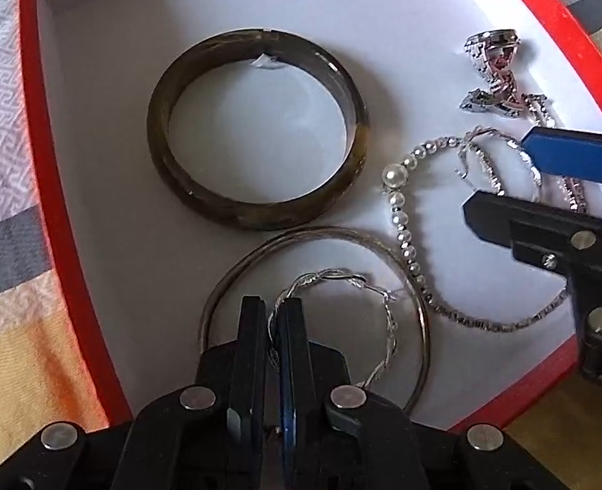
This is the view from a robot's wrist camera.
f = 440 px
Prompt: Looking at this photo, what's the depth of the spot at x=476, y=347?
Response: I'd estimate 5.3 in.

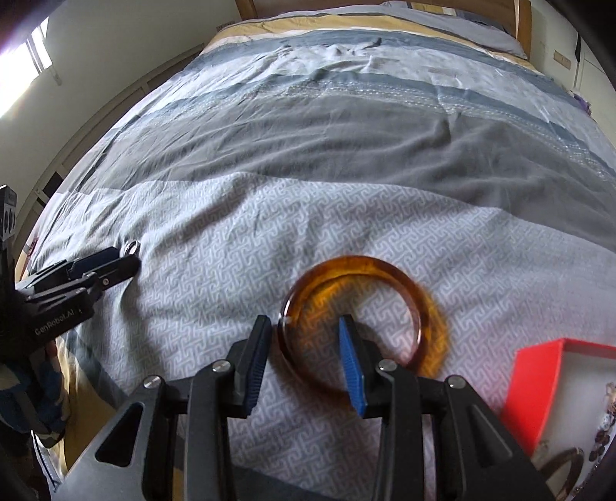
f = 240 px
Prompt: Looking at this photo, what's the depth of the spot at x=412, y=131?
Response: I'd estimate 6.9 in.

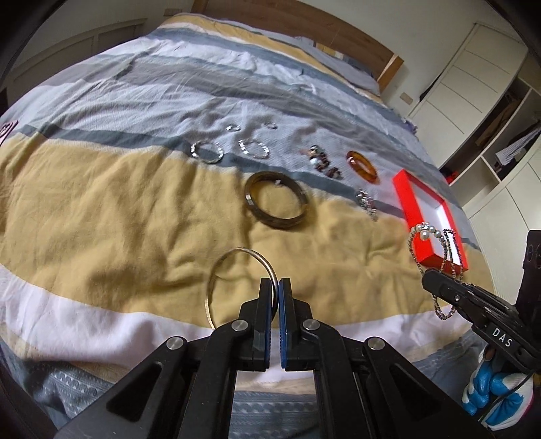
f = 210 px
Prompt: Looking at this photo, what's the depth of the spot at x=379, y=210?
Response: I'd estimate 12.4 in.

